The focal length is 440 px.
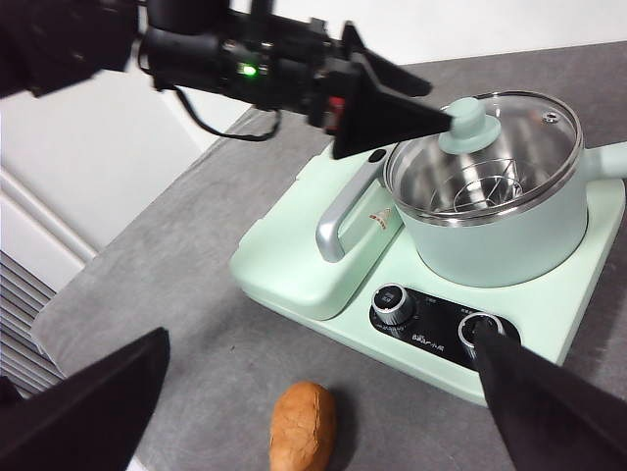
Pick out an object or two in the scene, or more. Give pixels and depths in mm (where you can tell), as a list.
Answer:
- wire rack (478, 186)
- glass lid (509, 118)
- potato (303, 426): 382 mm

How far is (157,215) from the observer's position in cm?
89.6

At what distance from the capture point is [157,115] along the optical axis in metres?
1.602

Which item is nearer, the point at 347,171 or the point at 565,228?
the point at 565,228

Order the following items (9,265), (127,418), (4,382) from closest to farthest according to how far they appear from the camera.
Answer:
(127,418) → (4,382) → (9,265)

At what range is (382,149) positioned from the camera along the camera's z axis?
469 mm

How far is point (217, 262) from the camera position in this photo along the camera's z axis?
0.690 meters

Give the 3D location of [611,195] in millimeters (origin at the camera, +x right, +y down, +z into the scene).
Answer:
(258, -34, 394)

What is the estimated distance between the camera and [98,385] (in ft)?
0.294

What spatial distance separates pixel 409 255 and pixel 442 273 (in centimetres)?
4.9

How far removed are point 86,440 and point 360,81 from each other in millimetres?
258

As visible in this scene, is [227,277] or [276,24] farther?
[227,277]

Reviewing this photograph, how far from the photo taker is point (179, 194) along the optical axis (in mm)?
915

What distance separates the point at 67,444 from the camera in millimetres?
81

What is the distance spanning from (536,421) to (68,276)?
1.689m

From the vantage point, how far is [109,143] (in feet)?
4.962

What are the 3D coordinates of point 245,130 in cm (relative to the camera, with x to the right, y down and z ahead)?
(-17.2, -23.3, 100.0)

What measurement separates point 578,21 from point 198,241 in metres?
0.677
